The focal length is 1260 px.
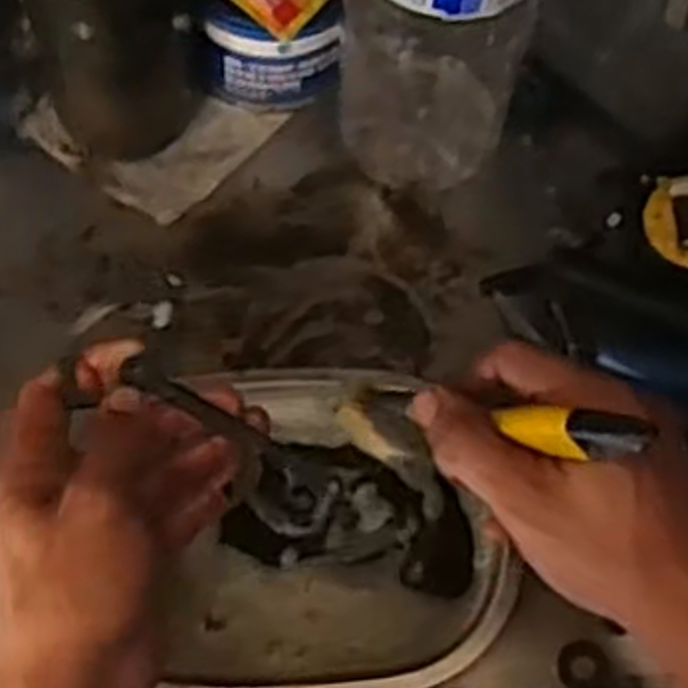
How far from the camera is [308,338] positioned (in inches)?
25.68

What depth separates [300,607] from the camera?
60.0cm

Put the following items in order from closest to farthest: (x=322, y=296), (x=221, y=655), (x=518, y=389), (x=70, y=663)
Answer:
1. (x=70, y=663)
2. (x=518, y=389)
3. (x=221, y=655)
4. (x=322, y=296)

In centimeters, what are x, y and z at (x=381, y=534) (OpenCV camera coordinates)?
(1.8, 9.2, 61.0)

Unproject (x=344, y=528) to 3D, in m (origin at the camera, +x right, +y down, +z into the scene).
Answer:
(0.000, 0.089, 0.610)

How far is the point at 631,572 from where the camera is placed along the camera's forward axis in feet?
1.507

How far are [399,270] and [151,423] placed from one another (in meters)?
0.204

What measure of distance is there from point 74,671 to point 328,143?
35.1 centimetres

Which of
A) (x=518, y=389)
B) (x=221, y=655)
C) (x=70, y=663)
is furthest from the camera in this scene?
(x=221, y=655)

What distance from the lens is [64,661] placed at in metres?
0.434

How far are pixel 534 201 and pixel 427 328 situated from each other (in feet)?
0.307

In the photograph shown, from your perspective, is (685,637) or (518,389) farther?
(518,389)

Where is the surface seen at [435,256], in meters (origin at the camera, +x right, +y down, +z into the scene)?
(0.048, -0.046, 0.669)

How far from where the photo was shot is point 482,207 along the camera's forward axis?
0.679m

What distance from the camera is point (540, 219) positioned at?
677mm

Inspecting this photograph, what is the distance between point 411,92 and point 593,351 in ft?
0.562

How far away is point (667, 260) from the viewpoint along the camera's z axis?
2.098ft

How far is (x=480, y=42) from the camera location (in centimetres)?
66.0

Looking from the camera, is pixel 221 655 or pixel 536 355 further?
pixel 221 655

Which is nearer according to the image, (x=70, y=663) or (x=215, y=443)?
(x=70, y=663)

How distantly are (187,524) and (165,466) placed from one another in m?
0.027

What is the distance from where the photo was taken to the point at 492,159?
2.218 feet

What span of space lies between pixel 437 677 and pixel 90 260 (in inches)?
10.76
